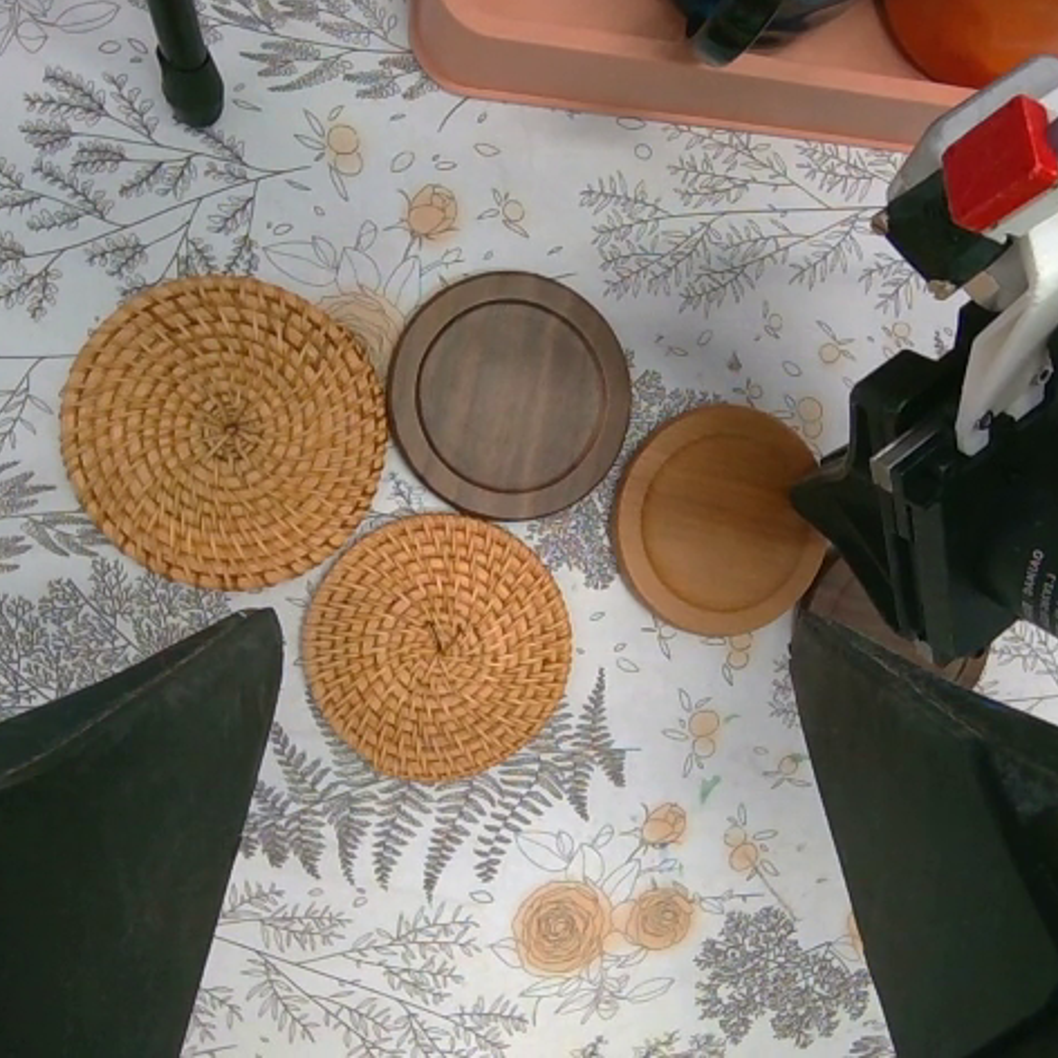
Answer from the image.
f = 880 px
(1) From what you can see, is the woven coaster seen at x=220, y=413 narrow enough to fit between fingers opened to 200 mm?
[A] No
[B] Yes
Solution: [B]
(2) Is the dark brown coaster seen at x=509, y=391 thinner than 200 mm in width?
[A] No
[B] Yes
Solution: [B]
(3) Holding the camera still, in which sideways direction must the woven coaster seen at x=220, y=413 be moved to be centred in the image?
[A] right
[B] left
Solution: [A]
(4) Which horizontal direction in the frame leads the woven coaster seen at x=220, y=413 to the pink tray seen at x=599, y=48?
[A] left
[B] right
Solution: [B]
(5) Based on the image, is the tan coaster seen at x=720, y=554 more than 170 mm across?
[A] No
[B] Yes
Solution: [A]
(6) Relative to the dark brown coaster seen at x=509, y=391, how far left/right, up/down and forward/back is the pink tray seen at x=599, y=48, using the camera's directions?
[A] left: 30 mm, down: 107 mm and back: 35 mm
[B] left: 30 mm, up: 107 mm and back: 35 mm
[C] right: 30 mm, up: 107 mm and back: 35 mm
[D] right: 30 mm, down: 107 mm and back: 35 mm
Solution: [C]
